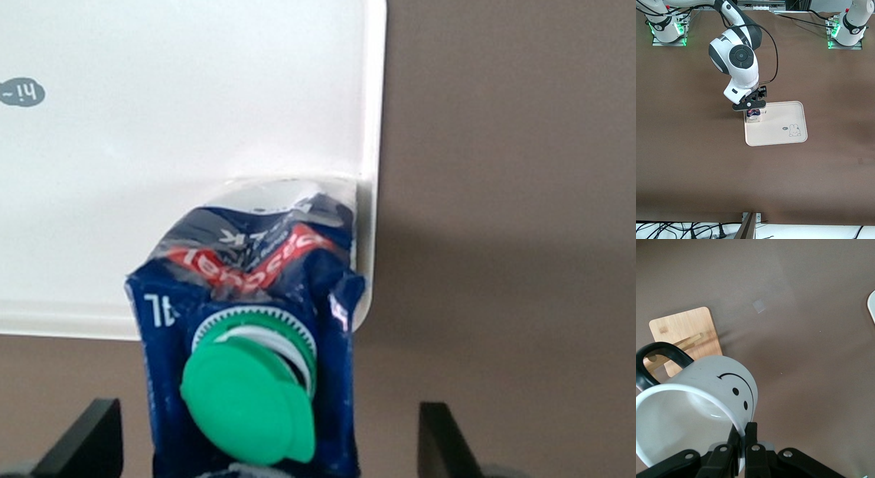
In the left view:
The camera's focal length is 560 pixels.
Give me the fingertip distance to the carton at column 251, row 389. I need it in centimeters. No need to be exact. Roughly 4 cm
